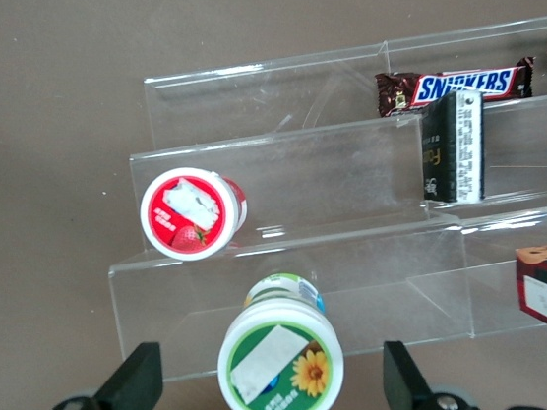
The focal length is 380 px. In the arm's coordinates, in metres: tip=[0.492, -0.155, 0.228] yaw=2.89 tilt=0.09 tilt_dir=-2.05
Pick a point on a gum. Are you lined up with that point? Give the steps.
Gum: at (280, 364)
Going straight down, the gripper lands at: (274, 341)
Gap right in the picture: about 0.002 m
Gap up in the picture: about -0.010 m
Picture right, in the arm's axes = (cos(yaw), sin(yaw)) = (cos(2.89), sin(2.89)) = (-0.969, 0.249)
Picture up, in the arm's axes = (-sin(yaw), cos(yaw)) = (-0.249, -0.969)
Move = gap right * picture right + gap up * picture up = 0.002 * (-0.969, 0.249) + (-0.010) * (-0.249, -0.969) = (0.001, 0.010) m
Target = tip + move = (0.492, -0.155) + (0.001, 0.010) = (0.493, -0.145) m
Distance to move = sqrt(0.001^2 + 0.010^2) = 0.010 m
Lined up (within 0.02 m)? 0.010 < 0.02, so yes
